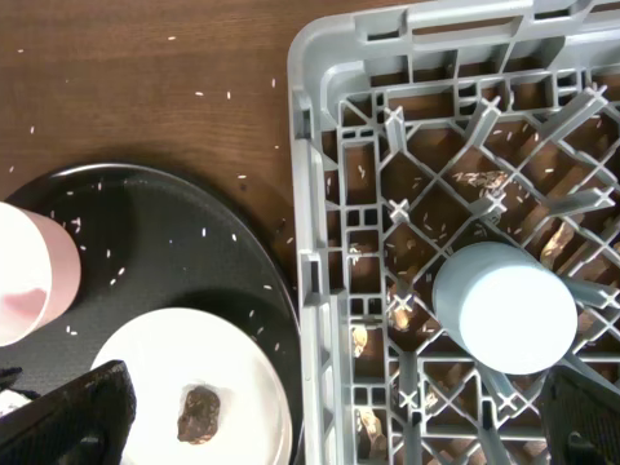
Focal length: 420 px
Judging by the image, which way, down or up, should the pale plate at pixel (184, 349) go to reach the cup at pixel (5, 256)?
up
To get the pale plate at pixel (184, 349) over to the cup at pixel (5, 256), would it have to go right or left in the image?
left
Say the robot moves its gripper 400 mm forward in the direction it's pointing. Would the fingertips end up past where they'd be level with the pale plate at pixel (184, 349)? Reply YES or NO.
YES
